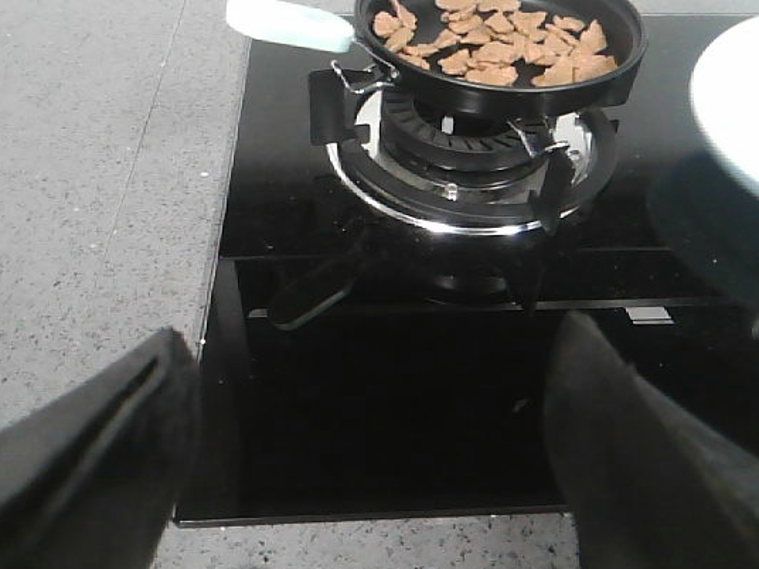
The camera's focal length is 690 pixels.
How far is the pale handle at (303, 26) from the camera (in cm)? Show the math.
True span ≈ 6.2 cm
Edges: (227, 11), (353, 37)
Span in pixels = √((353 - 227)² + (37 - 11)²) = 129 px
Distance = focal length · true span / span in pixels = 690 · 6.2 / 129 = 33.2 cm
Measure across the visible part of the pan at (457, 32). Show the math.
True span ≈ 21.7 cm
Edges: (228, 9), (644, 51)
Span in pixels = √((644 - 228)² + (51 - 9)²) = 418 px
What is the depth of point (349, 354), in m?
0.331
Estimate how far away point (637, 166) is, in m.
0.444
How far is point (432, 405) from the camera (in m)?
0.313
